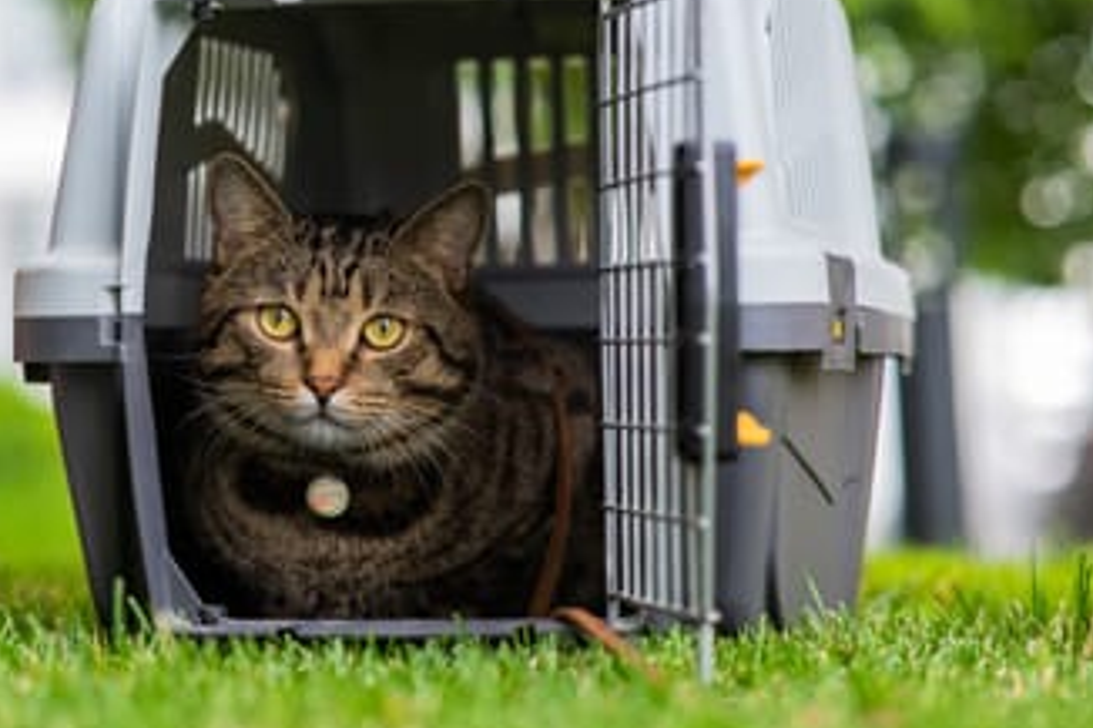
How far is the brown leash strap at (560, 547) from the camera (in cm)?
227.3
